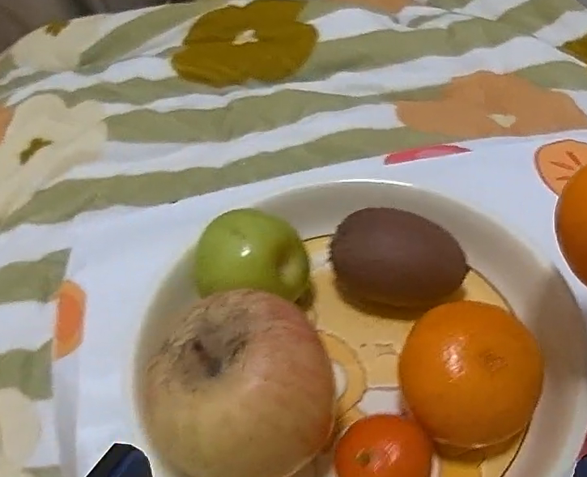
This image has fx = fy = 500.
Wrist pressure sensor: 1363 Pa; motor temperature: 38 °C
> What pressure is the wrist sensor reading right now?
1363 Pa
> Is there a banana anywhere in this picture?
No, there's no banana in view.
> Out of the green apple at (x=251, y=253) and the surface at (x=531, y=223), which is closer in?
The nearer one is the green apple at (x=251, y=253).
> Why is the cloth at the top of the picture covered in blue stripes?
Its stripes are green and white, not blue.
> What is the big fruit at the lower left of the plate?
An apple
